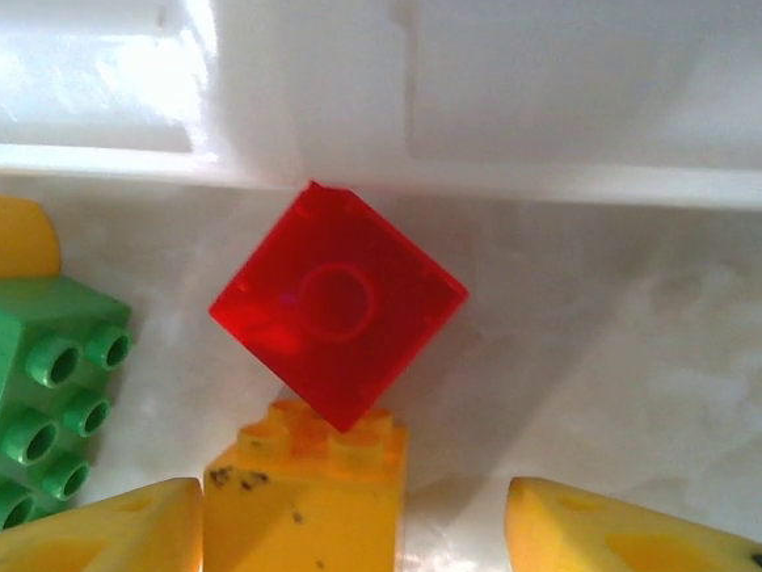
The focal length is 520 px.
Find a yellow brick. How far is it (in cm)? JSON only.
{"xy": [307, 514], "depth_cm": 8.3}
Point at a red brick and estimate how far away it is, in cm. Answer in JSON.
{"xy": [337, 320], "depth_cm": 8.7}
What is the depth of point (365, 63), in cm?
6.1
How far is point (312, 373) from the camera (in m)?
0.088
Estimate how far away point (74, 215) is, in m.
0.117
